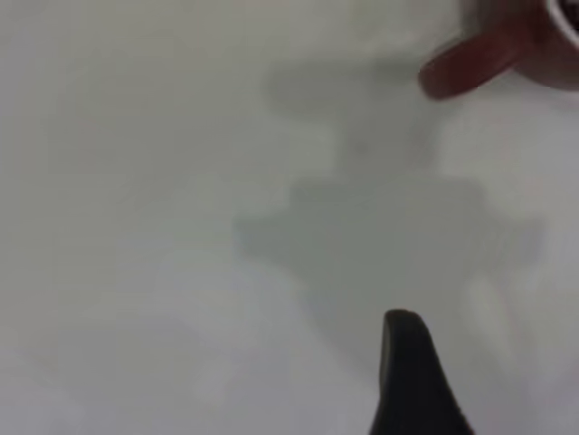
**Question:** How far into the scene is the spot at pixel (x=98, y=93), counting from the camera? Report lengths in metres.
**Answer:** 0.322 m.

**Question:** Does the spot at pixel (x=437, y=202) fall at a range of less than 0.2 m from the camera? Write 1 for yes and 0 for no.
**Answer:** 0

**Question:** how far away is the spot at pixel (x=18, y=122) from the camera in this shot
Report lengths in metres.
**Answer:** 0.332 m.

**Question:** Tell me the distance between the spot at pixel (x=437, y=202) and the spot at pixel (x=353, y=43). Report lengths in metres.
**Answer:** 0.097 m.

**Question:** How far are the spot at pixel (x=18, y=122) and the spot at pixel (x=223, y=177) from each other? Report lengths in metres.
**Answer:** 0.127 m.

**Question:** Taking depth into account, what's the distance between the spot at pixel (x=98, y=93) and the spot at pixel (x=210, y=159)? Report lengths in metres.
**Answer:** 0.075 m.

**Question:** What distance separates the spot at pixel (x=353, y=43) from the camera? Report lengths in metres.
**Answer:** 0.297 m.

